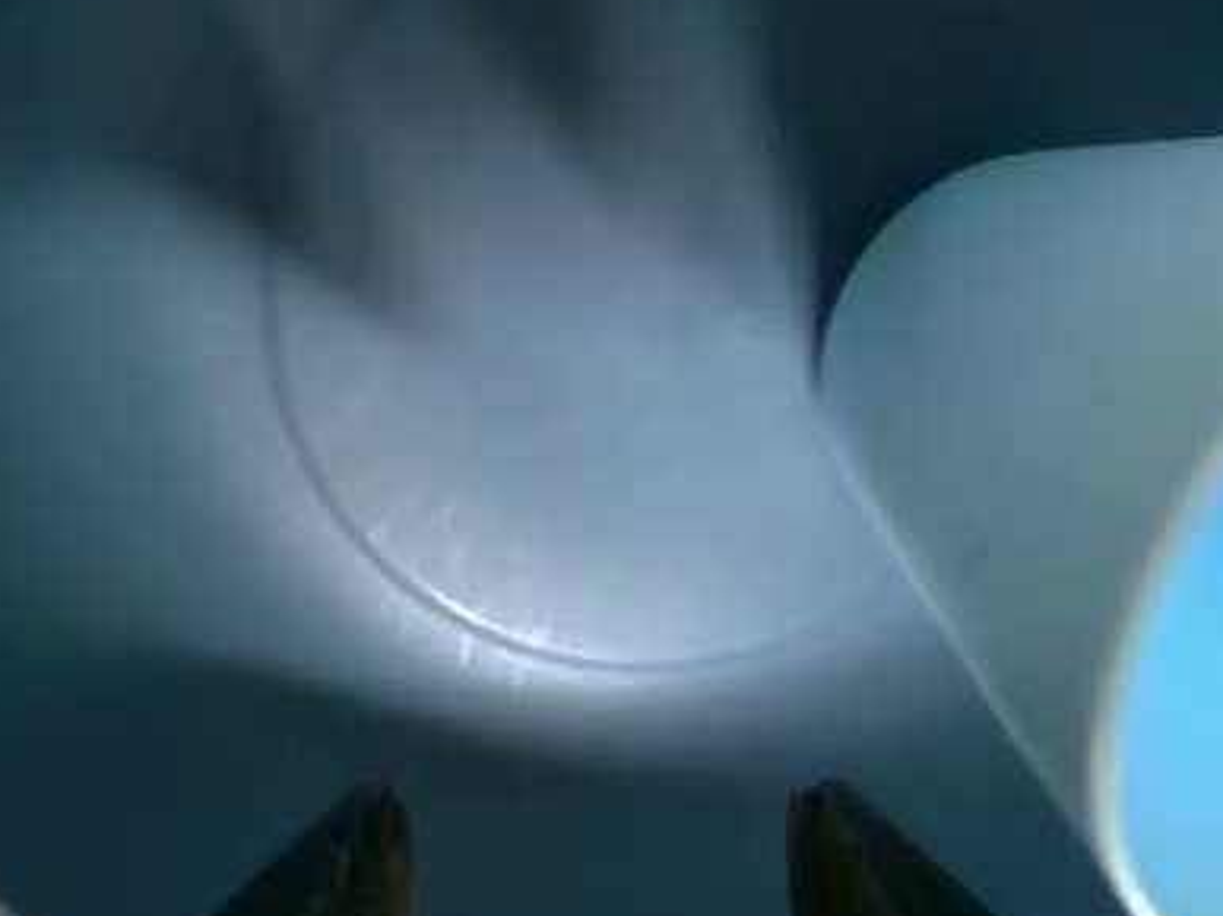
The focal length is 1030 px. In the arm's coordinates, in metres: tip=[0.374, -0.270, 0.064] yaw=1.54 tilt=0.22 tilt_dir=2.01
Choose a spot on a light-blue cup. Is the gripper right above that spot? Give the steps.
Light-blue cup: at (1211, 359)
Going straight down, the gripper lands at: (500, 549)
Error right in the image ≈ 0.040 m
Error up in the image ≈ 0.049 m
Image right, in the arm's axes = (cos(yaw), sin(yaw)) = (cos(1.54), sin(1.54)) = (0.031, 1.000)
Image up, in the arm's axes = (-sin(yaw), cos(yaw)) = (-1.000, 0.031)
Move = error right × image right + error up × image up = 0.040 × (0.031, 1.000) + 0.049 × (-1.000, 0.031) = (-0.048, 0.042) m
Goal = tip + move = (0.374, -0.270) + (-0.048, 0.042) = (0.326, -0.228) m
Distance to move = √((-0.048)² + 0.042²) = 0.064 m
Lined up (within 0.02 m)? 0.064 ≥ 0.02, so no
